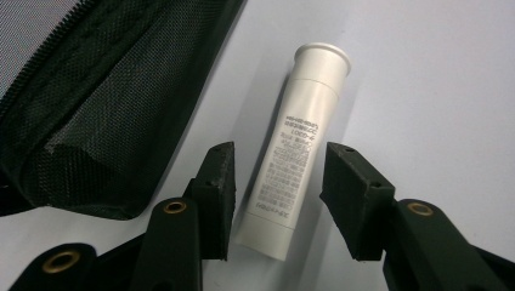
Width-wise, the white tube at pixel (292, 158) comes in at 19 mm.
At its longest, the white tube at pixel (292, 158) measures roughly 90 mm.
